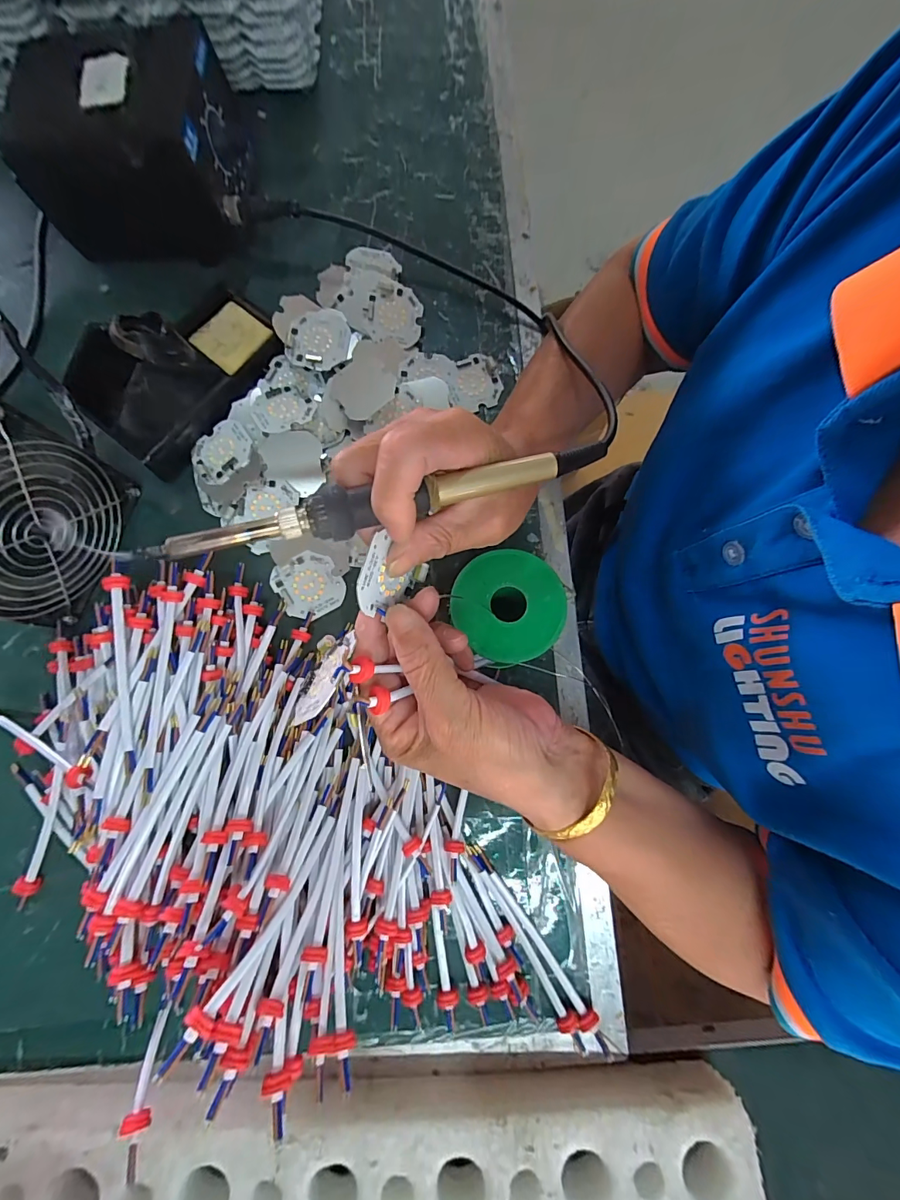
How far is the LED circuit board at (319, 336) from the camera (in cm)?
34.4
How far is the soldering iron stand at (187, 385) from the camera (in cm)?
31.8
